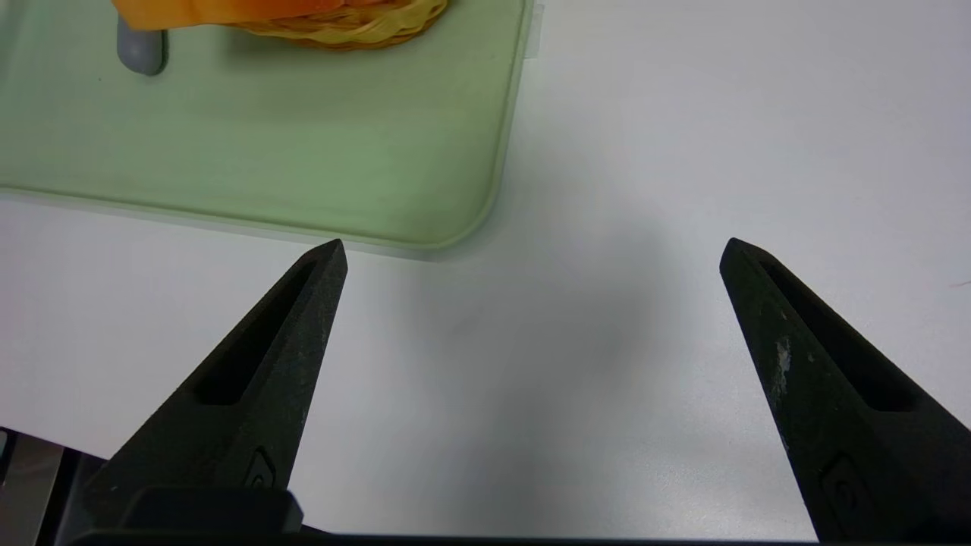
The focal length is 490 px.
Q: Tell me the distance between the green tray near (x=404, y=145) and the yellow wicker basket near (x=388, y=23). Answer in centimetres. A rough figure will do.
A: 6cm.
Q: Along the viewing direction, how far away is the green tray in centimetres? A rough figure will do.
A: 26cm.
